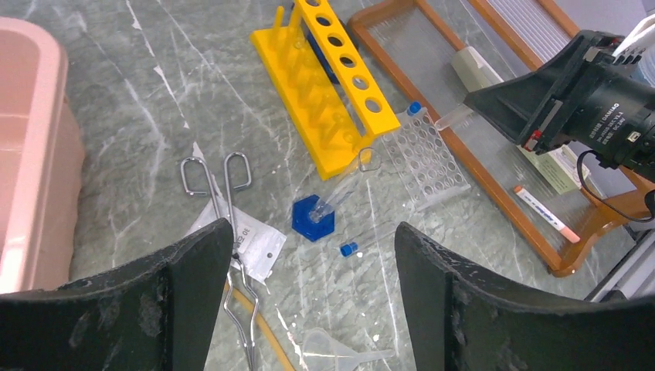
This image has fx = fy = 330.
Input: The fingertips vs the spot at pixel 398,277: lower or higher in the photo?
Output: Higher.
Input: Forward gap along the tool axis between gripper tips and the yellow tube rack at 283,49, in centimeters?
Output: 35.7 cm.
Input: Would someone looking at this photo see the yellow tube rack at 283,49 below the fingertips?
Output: No.
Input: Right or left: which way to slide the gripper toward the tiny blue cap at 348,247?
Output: Right.
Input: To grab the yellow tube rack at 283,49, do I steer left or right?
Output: Left.
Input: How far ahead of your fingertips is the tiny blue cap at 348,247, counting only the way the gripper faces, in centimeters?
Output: 11.3 cm.
